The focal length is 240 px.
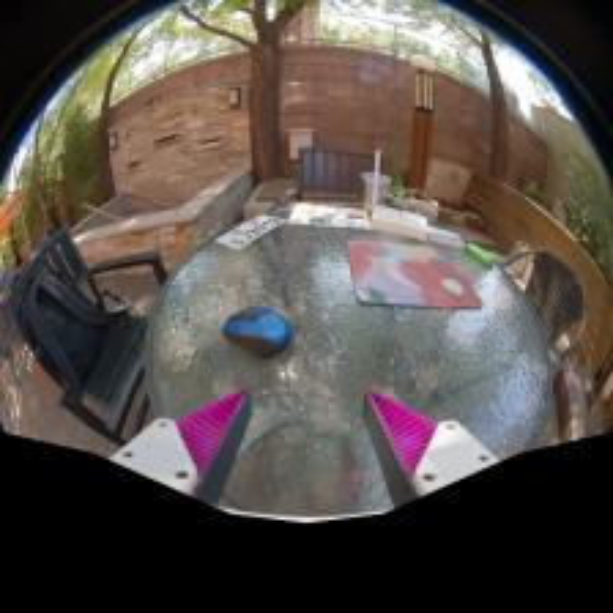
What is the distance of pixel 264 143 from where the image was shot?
2470 millimetres

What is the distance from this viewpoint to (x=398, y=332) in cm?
31.8

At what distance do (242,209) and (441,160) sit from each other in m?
3.021

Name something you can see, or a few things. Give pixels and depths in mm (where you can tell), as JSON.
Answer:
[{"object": "dark metal chair", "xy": [77, 324]}, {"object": "blue computer mouse", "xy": [258, 332], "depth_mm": 282}, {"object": "round grey stone table", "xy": [329, 370], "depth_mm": 274}]

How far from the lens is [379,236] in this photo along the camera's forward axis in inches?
20.89

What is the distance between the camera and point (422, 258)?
46.7cm

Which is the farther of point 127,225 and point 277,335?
point 127,225

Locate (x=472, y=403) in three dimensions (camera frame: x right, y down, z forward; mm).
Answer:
(205, 122, 225)

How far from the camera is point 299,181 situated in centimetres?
118.1

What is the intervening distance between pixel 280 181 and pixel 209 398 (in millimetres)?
3014

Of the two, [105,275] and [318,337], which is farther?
[105,275]

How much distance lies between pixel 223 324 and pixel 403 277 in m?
0.318

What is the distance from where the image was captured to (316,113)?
2443mm

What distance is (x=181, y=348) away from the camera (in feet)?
0.952

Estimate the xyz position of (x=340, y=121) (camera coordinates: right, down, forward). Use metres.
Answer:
(0.460, -2.507, 2.515)

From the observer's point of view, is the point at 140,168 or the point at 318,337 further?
the point at 140,168

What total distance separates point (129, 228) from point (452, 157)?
13.801ft

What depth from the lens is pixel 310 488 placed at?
17.2 centimetres
